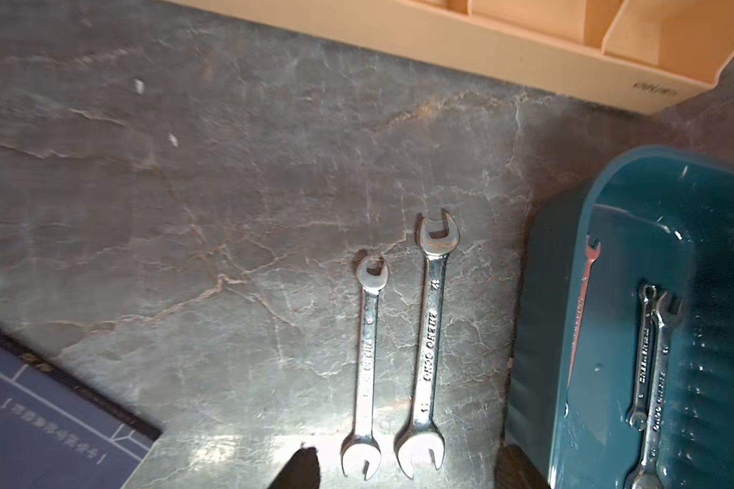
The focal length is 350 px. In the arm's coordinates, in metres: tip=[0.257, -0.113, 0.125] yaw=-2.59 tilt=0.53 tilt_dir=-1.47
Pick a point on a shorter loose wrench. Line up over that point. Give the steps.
Shorter loose wrench: pixel (367, 367)
Going straight down, the gripper lands at: (359, 357)
Offset right in the image: about 0.004 m
Offset up in the image: about -0.005 m
Image right, in the arm's axes = (cos(yaw), sin(yaw)) = (cos(-2.59), sin(-2.59)) = (-0.852, -0.524)
Image up, in the arm's axes = (-sin(yaw), cos(yaw)) = (0.524, -0.852)
Move = offset right * image right + offset up * image up = 0.004 * (-0.852, -0.524) + (-0.005) * (0.524, -0.852) = (-0.006, 0.002) m
Target = tip + move = (0.257, -0.113) + (-0.006, 0.002) = (0.251, -0.111) m
Length of the move = sqrt((-0.006)^2 + 0.002^2) = 0.006 m
Lined up to begin with (within 0.02 m)? 0.006 < 0.02, so yes
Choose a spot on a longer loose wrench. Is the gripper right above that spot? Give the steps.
Longer loose wrench: pixel (428, 349)
Going straight down, the gripper lands at: (359, 357)
Offset right in the image: about 0.042 m
Offset up in the image: about 0.003 m
Image right, in the arm's axes = (cos(yaw), sin(yaw)) = (cos(-2.59), sin(-2.59)) = (-0.852, -0.524)
Image up, in the arm's axes = (-sin(yaw), cos(yaw)) = (0.524, -0.852)
Move = offset right * image right + offset up * image up = 0.042 * (-0.852, -0.524) + 0.003 * (0.524, -0.852) = (-0.034, -0.025) m
Target = tip + move = (0.257, -0.113) + (-0.034, -0.025) = (0.223, -0.138) m
Length of the move = sqrt((-0.034)^2 + (-0.025)^2) = 0.042 m
Lined up (within 0.02 m)? 0.042 >= 0.02, so no
